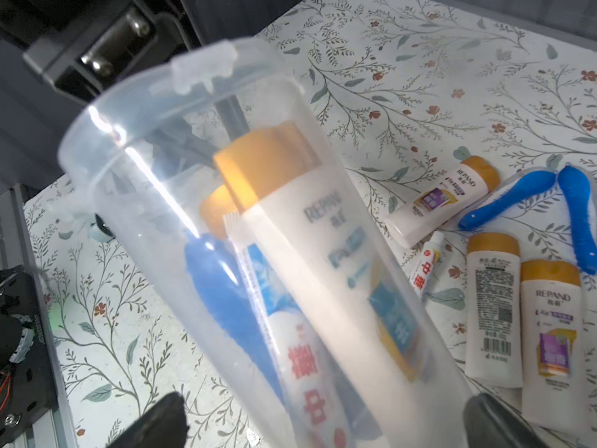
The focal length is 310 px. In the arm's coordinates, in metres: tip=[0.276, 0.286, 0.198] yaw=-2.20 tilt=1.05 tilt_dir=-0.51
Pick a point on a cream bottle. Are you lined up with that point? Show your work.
Cream bottle: at (492, 250)
Spot straight below the gripper: (376, 435)
Gap right in the picture: about 0.114 m
Gap up in the picture: about 0.132 m
Picture right, in the arm's axes = (cos(yaw), sin(yaw)) = (cos(-2.20), sin(-2.20)) = (-0.589, -0.808)
Picture up, in the arm's axes = (-sin(yaw), cos(yaw)) = (0.808, -0.589)
Move = gap right * picture right + gap up * picture up = 0.114 * (-0.589, -0.808) + 0.132 * (0.808, -0.589) = (0.040, -0.170) m
Target = tip + move = (0.276, 0.286) + (0.040, -0.170) = (0.316, 0.116) m
Distance to move = sqrt(0.040^2 + (-0.170)^2) = 0.175 m
Lined up (within 0.02 m)? 0.175 >= 0.02, so no
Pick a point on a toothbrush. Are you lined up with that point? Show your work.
Toothbrush: at (534, 181)
Spot straight below the gripper: (376, 435)
Gap right in the picture: about 0.172 m
Gap up in the picture: about 0.199 m
Picture right, in the arm's axes = (cos(yaw), sin(yaw)) = (cos(-2.20), sin(-2.20)) = (-0.589, -0.808)
Picture up, in the arm's axes = (-sin(yaw), cos(yaw)) = (0.808, -0.589)
Move = gap right * picture right + gap up * picture up = 0.172 * (-0.589, -0.808) + 0.199 * (0.808, -0.589) = (0.059, -0.256) m
Target = tip + move = (0.276, 0.286) + (0.059, -0.256) = (0.335, 0.030) m
Distance to move = sqrt(0.059^2 + (-0.256)^2) = 0.263 m
Lined up (within 0.02 m)? 0.263 >= 0.02, so no
